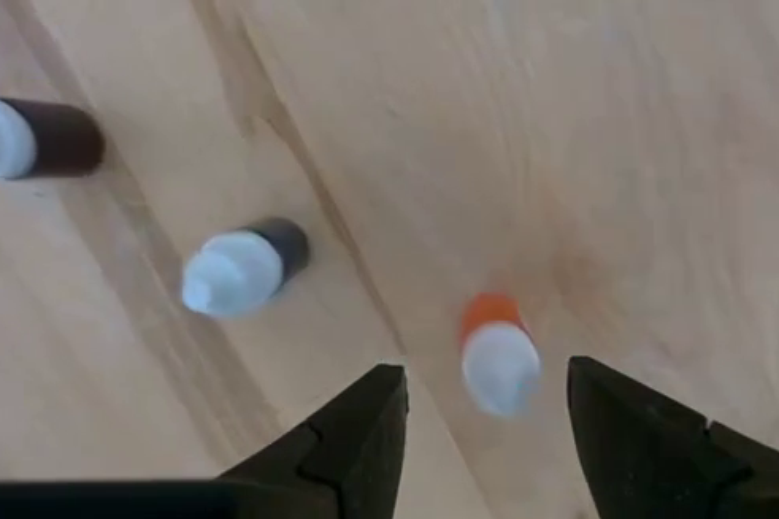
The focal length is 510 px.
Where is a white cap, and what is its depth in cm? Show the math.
Location: (502, 364)
Endpoints: (501, 322), (501, 415)
Apparent size = 415 - 322 = 93 px
Physical size ≈ 2.1 cm
Distance from the camera = focal length * physical size / apparent size = 510 * 2.1 / 93 = 11.5 cm
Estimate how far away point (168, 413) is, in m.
0.16
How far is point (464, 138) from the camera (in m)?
0.14
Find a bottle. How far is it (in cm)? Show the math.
Location: (0, 137)
Endpoints: (16, 99), (16, 178)
Apparent size = 178 - 99 = 79 px
Physical size ≈ 1.8 cm
Distance from the camera = focal length * physical size / apparent size = 510 * 1.8 / 79 = 11.6 cm
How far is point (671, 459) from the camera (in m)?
0.07
